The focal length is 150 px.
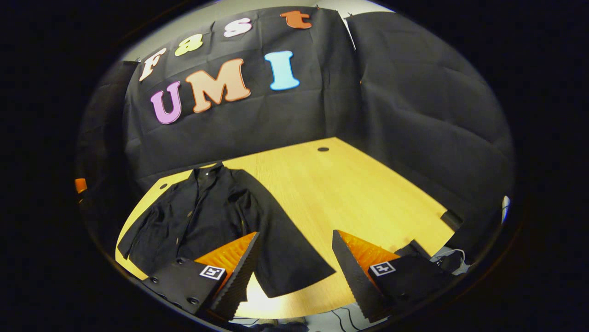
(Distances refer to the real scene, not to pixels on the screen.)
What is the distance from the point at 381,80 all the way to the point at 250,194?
0.920 m

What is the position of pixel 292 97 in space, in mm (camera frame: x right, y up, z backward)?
(10, 506, -711)

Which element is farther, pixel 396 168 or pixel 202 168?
pixel 396 168

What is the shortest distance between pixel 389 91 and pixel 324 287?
951mm

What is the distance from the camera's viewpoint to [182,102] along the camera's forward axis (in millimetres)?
618

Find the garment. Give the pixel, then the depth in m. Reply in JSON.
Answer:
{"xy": [202, 216], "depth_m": 0.332}

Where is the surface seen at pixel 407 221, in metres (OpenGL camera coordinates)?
(0.252, -0.101, -0.245)

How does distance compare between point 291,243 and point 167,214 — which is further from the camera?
point 167,214

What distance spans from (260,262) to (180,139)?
0.949m

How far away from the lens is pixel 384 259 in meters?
0.077

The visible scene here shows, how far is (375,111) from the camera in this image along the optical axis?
70.4cm

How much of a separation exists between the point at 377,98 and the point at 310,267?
93.4 cm

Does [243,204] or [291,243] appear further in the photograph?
[243,204]

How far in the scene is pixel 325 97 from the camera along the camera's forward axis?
71.3cm

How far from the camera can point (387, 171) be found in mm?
423

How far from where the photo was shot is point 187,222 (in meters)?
0.304

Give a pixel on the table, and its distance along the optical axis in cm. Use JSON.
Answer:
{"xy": [349, 193], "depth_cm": 36.3}

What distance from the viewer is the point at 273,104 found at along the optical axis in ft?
2.382

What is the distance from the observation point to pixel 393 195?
0.324m
